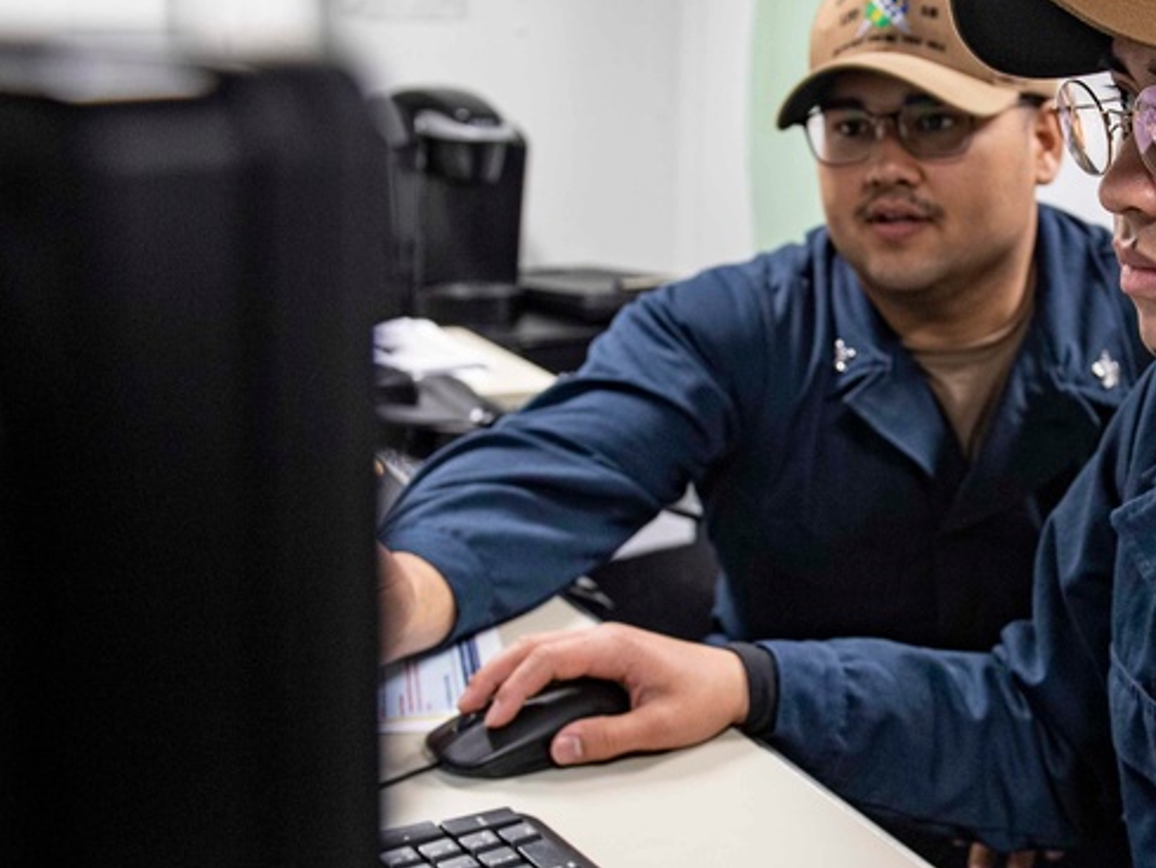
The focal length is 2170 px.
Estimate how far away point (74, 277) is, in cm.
45.9
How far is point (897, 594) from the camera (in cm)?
144.5
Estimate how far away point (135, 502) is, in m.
0.466
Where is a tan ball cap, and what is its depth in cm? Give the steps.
Position in the image: (901, 39)
Endpoints: (812, 20), (1053, 88)
Span in the image = sqrt((1053 - 812)**2 + (88 - 20)**2) = 250 px
Physical span ~ 15.9 cm
Depth = focal length * physical span / span in the image = 2170 * 15.9 / 250 = 138.0 cm
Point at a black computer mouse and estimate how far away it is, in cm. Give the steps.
Position in the image: (523, 729)
Endpoints: (436, 760), (627, 691)
Span in the image = sqrt((627 - 436)**2 + (760 - 691)**2) = 203 px
Physical span ~ 9.9 cm
Depth = focal length * physical span / span in the image = 2170 * 9.9 / 203 = 105.8 cm
